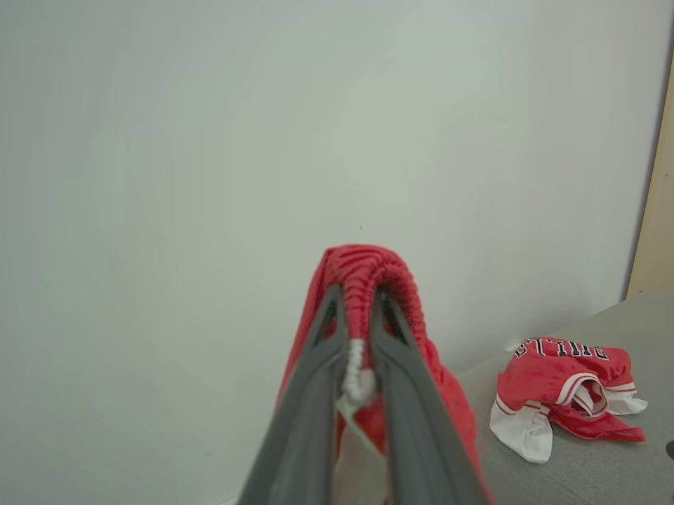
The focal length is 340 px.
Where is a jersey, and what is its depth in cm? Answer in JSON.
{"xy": [564, 386], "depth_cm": 46.5}
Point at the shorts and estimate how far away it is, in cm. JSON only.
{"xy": [360, 277], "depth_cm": 9.3}
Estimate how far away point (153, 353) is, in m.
0.541
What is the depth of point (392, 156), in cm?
70.1
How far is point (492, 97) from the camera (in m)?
0.812
